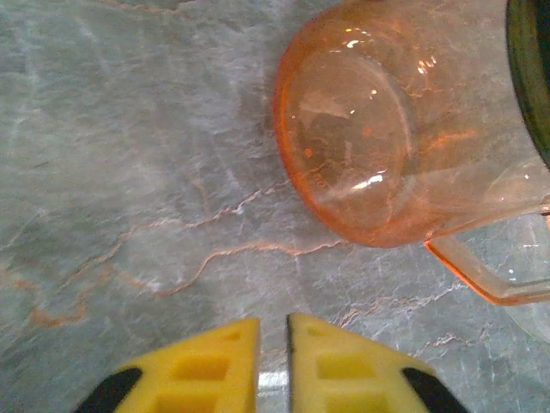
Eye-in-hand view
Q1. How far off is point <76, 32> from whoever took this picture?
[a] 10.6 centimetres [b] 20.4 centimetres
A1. [a] 10.6 centimetres

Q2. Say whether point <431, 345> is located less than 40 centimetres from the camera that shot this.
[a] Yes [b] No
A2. [a] Yes

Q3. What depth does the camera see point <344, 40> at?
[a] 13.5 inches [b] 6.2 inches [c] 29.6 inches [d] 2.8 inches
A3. [b] 6.2 inches

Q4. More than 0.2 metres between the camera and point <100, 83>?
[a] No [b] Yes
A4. [a] No

